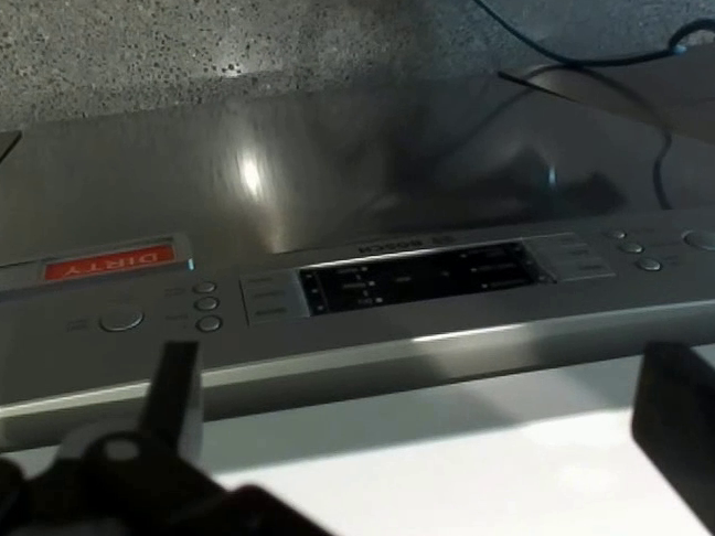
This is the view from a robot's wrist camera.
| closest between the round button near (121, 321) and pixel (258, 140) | round button near (121, 321) |
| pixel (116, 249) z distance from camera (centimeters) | 47.7 |
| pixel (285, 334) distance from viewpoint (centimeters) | 36.6 |
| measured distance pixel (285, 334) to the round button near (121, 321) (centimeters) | 8.1 |
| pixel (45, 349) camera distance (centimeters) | 36.3 |
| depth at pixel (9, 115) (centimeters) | 104.5 |
